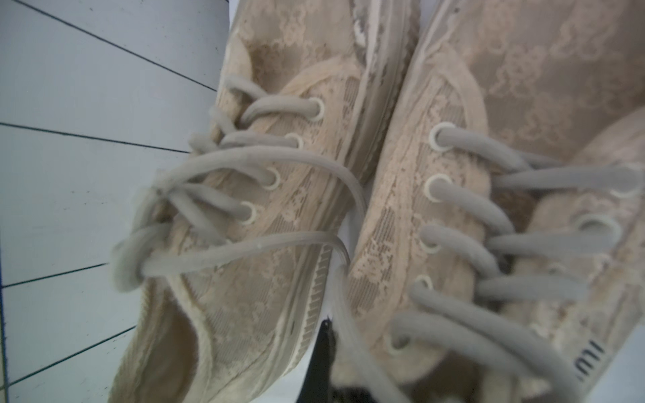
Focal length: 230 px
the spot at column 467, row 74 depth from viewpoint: 7.4 centimetres
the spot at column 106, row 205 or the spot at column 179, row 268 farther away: the spot at column 106, row 205
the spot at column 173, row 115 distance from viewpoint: 19.5 centimetres
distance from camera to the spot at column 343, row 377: 6.1 centimetres
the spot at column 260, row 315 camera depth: 9.6 centimetres
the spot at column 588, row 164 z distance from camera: 6.1 centimetres
